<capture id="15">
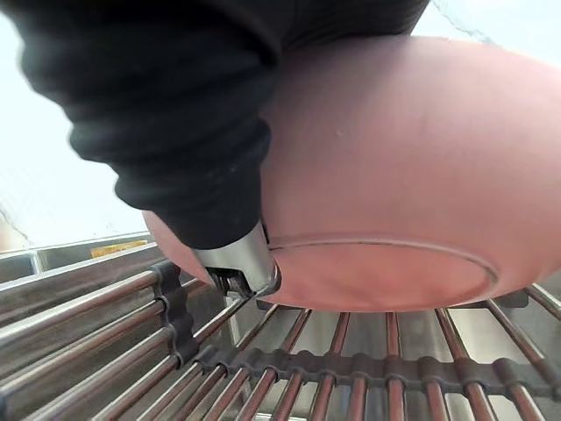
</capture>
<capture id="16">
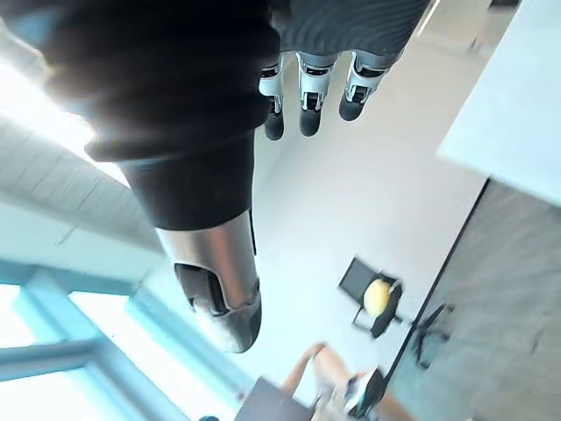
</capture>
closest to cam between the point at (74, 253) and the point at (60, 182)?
point at (60, 182)
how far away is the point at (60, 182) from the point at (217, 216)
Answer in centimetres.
225.8
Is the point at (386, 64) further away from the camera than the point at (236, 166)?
Yes
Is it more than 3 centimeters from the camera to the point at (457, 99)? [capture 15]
Yes
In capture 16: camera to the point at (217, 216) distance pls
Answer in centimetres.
9.2
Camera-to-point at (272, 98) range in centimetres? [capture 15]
6.2
